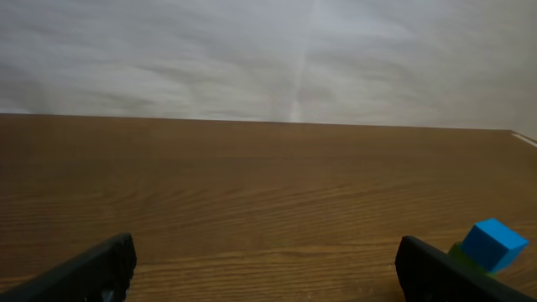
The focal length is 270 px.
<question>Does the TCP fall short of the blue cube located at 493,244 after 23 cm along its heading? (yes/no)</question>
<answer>no</answer>
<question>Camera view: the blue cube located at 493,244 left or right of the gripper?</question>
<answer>Measured against the claw, the blue cube located at 493,244 lies right.</answer>
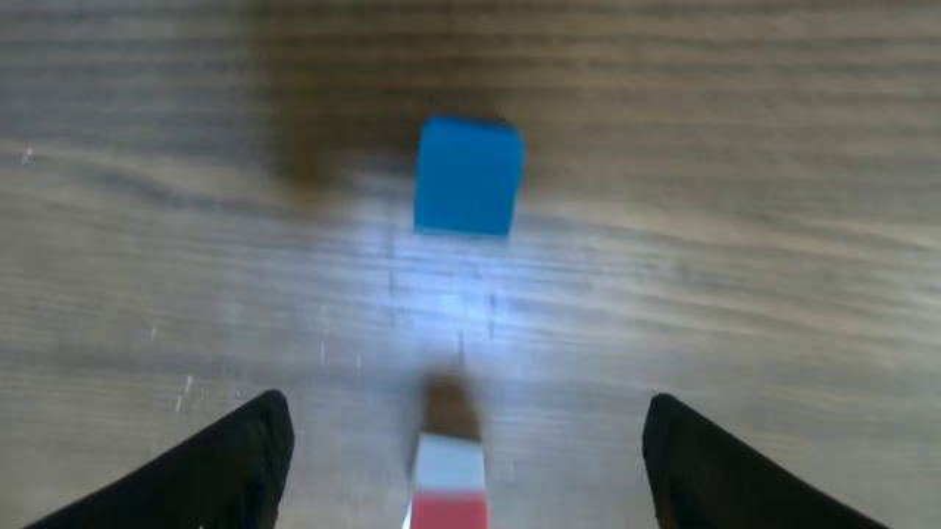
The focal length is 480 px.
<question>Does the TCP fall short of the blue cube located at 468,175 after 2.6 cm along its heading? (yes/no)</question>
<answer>yes</answer>
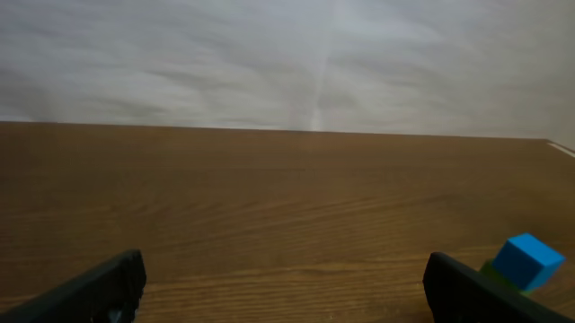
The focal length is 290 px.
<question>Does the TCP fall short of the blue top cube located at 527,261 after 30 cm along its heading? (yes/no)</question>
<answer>no</answer>
